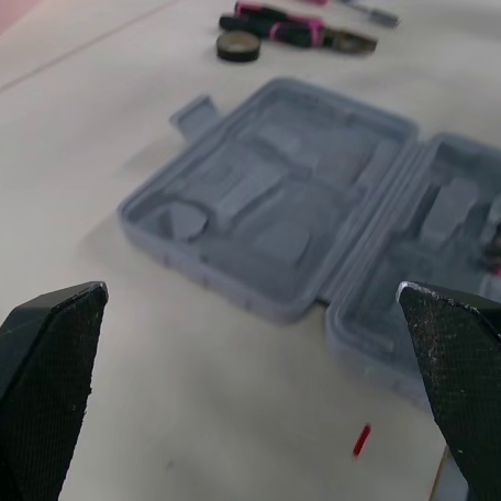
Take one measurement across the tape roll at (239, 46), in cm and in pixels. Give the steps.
Actual size ≈ 3.9 cm
Edge pixels: (216, 46), (259, 46)
Apparent size = 259 − 216 = 43 px
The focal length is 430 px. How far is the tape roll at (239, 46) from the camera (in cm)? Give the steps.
Depth = focal length × actual size / apparent size = 430 × 3.9 / 43 = 39.0 cm
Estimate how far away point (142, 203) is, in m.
0.255
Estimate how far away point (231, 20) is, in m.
0.428
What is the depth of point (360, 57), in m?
0.414
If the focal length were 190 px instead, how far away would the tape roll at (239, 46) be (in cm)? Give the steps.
Depth = focal length × actual size / apparent size = 190 × 3.9 / 43 = 17.2 cm
